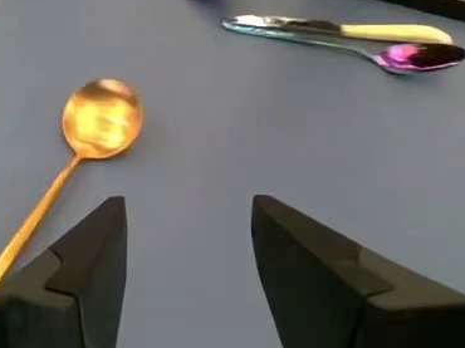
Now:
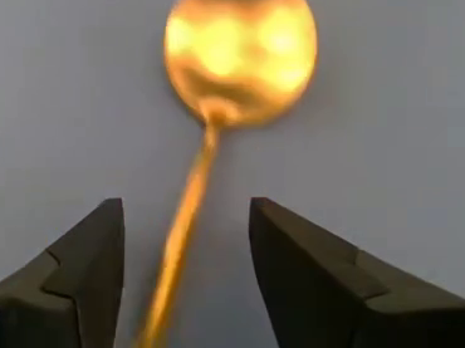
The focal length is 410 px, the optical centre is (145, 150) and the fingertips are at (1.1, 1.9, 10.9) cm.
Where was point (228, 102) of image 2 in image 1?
[90, 146]
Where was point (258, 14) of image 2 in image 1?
[108, 104]
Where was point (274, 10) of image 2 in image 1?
[116, 103]
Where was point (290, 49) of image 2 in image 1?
[127, 121]
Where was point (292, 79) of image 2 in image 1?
[126, 136]
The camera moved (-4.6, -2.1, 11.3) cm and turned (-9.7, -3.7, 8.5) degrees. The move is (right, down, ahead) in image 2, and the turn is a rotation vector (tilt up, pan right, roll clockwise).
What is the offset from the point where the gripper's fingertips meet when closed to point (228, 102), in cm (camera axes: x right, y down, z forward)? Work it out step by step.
In image 1: (90, 146)
Lens distortion: small
Corrected for the turn = (90, 146) rotated by (9.7, 3.7, -8.5) degrees = (111, 83)
Shift in x = 111 − 228 = -117 px
Pixels from centre = 111 − 145 = -34 px
Depth = (focal length × move right − pixels from centre × move ahead) ÷ shift = (410 × (-4.6) − (-34) × 11.3) ÷ (-117) = (-1886 − (-384.2)) ÷ (-117) = -1501.8 ÷ (-117) = 12.8 cm
Right of the camera = (x − centre x) × depth ÷ focal length = (228 − 145) × 12.8 ÷ 410 = 2.6 cm
Down from the camera = (y − centre y) × depth ÷ focal length = (102 − 150) × 12.8 ÷ 410 = -1.5 cm
Offset = (right, down, depth) − fingertips = (2.6, -1.5, 12.8) − (1.1, 1.9, 10.9) = (1.5, -3.4, 1.9) cm
Between the fingers? no
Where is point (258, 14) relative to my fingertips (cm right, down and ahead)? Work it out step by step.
In image 1: (108, 104)
Lens distortion: small
Corrected for the turn = (108, 104) rotated by (9.7, 3.7, -8.5) degrees = (122, 37)
Shift in x = 122 − 258 = -136 px
Pixels from centre = 122 − 145 = -23 px
Depth = (focal length × move right − pixels from centre × move ahead) ÷ shift = (410 × (-4.6) − (-23) × 11.3) ÷ (-136) = (-1886 − (-259.9)) ÷ (-136) = -1626.1 ÷ (-136) = 12.0 cm
Right of the camera = (x − centre x) × depth ÷ focal length = (258 − 145) × 12.0 ÷ 410 = 3.3 cm
Down from the camera = (y − centre y) × depth ÷ focal length = (14 − 150) × 12.0 ÷ 410 = -4.0 cm
Offset = (right, down, depth) − fingertips = (3.3, -4.0, 12.0) − (1.1, 1.9, 10.9) = (2.2, -5.9, 1.1) cm
Between the fingers? no
